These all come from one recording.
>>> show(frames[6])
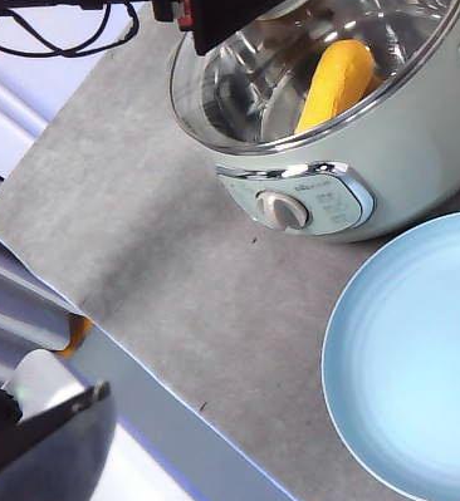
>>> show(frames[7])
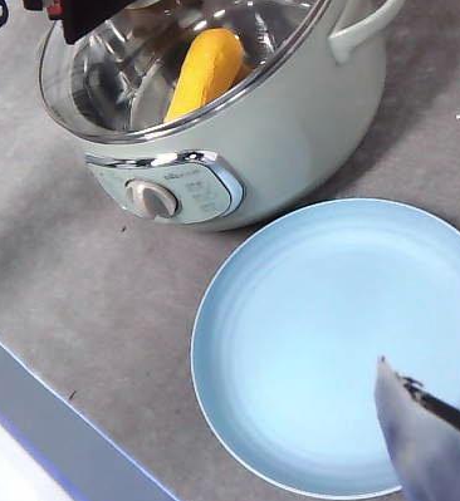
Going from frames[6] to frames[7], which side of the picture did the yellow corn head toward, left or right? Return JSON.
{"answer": "left"}
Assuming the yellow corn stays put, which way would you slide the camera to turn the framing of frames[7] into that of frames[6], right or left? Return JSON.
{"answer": "left"}
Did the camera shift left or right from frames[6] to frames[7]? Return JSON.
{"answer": "right"}
